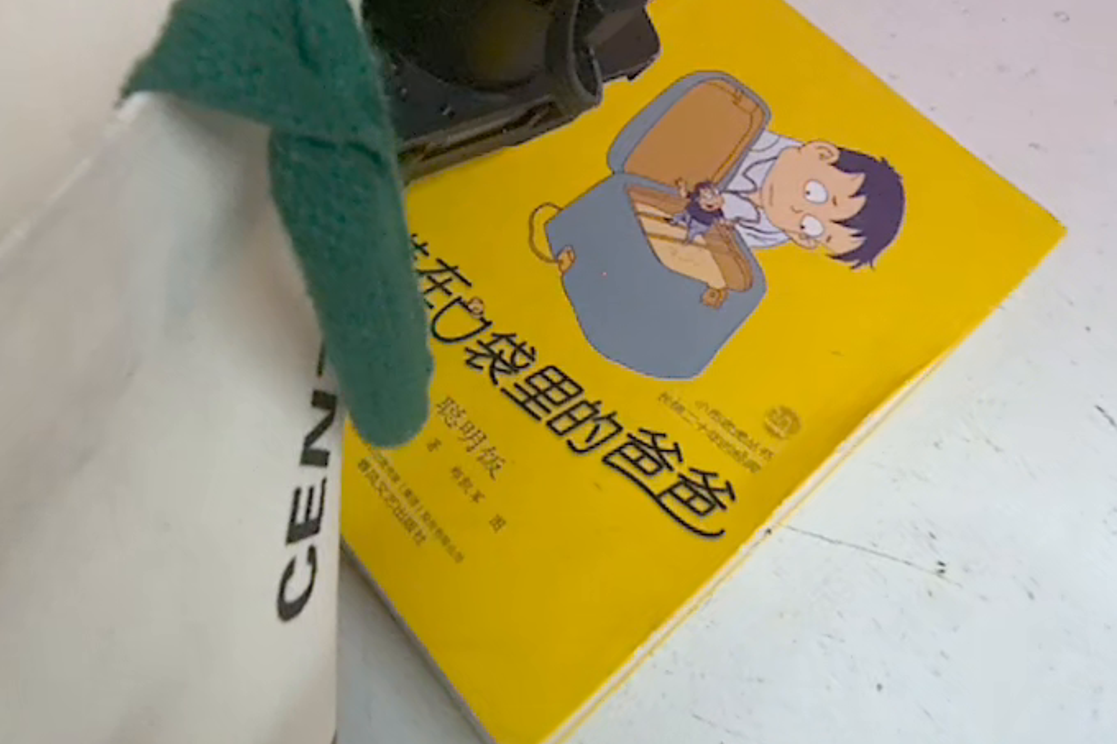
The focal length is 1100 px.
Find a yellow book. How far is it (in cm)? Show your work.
Pixel: (703, 276)
Edges: (373, 578), (875, 76)
Size in pixels = √((875 − 373)² + (578 − 76)²) = 710 px
Real size ≈ 21.5 cm
Distance from the camera = focal length × real size ÷ size in pixels = 1100 × 21.5 ÷ 710 = 33.3 cm
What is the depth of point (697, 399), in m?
0.304
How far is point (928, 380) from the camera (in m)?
0.313
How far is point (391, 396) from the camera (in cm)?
12.7
